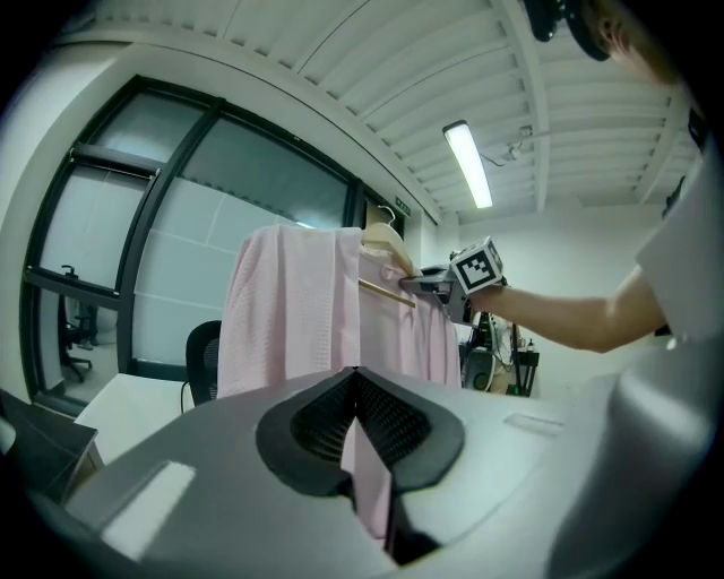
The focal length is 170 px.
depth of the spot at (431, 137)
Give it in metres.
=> 1.329 m
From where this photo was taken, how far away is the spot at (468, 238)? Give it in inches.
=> 92.5 in
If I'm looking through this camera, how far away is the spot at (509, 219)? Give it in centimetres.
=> 193.5 cm
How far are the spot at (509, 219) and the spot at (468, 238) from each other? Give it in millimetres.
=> 693 mm
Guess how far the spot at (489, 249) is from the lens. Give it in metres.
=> 0.218 m
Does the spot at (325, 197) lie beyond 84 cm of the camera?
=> Yes
